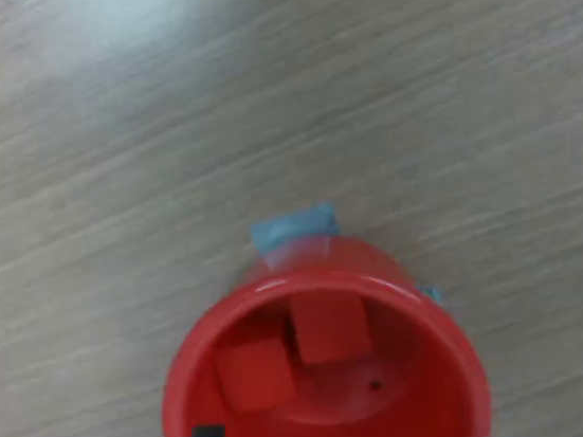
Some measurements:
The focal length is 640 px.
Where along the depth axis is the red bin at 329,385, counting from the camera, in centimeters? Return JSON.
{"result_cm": 26.1}
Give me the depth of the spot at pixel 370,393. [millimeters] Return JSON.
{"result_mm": 260}
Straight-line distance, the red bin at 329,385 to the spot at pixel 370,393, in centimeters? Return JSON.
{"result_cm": 1.7}
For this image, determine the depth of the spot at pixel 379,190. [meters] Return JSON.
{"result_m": 0.249}
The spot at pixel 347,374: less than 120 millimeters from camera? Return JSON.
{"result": false}
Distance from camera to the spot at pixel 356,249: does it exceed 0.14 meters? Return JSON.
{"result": true}
